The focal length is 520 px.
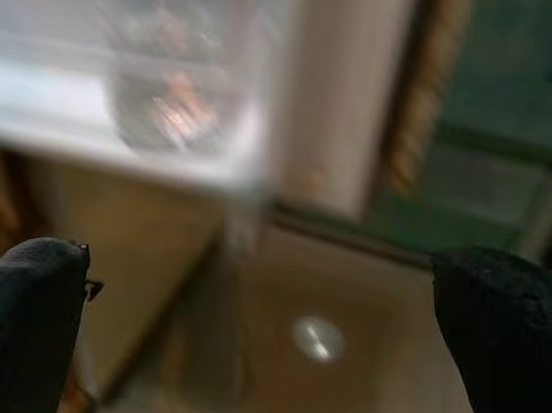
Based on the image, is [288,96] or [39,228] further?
[39,228]

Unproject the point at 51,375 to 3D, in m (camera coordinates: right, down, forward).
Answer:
(-0.035, 0.026, 0.078)

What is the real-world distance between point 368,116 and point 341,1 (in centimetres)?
6.1

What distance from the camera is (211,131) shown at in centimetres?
27.7

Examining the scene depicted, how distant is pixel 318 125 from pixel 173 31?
89 mm

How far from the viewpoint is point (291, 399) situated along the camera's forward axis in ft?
3.050

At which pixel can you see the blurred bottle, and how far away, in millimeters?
(168,99), 268 millimeters

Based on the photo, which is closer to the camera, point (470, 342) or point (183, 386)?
point (470, 342)

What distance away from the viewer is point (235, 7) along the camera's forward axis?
0.807 feet

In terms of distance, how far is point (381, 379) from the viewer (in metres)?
0.984

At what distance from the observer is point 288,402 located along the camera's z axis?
0.927 meters

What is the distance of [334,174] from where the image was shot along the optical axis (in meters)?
0.297

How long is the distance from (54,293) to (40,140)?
0.792ft

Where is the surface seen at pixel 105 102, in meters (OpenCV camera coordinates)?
(-0.097, -0.059, 0.287)

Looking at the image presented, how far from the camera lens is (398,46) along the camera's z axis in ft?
0.848

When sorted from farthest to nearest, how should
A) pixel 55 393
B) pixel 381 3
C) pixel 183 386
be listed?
pixel 183 386, pixel 381 3, pixel 55 393

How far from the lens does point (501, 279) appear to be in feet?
0.266

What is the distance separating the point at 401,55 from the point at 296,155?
0.241 feet
